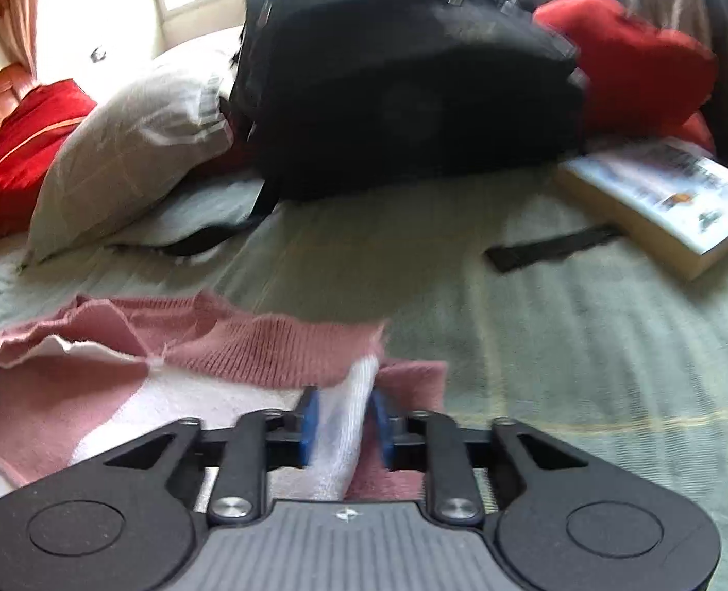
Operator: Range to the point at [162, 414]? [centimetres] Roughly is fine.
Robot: 16 cm
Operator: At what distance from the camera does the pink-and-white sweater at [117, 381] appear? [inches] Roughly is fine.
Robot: 7 in
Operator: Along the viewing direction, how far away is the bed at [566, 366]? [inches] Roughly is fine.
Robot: 7 in
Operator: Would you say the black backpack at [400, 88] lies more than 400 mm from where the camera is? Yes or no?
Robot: No
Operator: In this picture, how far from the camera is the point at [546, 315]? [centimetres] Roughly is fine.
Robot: 22 cm
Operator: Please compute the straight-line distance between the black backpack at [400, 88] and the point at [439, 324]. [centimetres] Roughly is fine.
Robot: 18 cm
